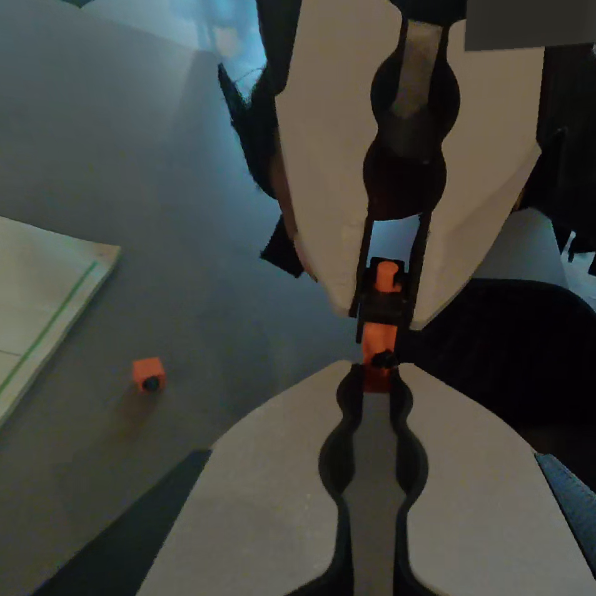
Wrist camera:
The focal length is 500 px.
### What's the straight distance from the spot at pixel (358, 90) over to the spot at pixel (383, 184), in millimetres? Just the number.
70

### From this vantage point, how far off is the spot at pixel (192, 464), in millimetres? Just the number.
91

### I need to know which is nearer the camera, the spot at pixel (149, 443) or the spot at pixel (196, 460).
spot at pixel (196, 460)

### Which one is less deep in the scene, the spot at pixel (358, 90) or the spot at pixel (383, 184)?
spot at pixel (358, 90)

